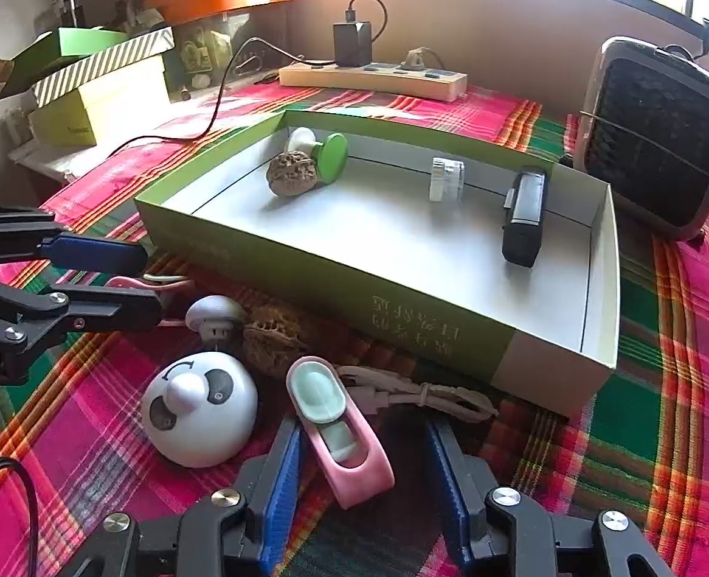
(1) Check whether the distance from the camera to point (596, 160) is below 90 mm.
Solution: nope
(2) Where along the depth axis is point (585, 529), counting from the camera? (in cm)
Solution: 6.0 cm
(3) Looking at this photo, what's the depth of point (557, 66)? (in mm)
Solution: 413 mm
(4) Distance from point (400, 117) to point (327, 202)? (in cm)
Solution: 17.6 cm
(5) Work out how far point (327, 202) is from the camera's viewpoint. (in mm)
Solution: 227 mm
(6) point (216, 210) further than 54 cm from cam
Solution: nope
